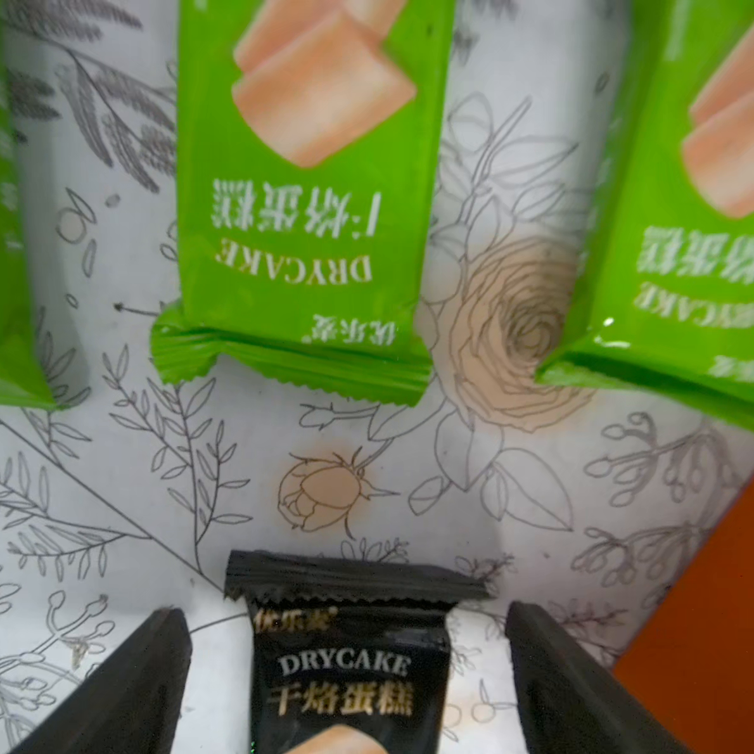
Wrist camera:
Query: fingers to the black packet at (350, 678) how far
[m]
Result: About 0.012 m.
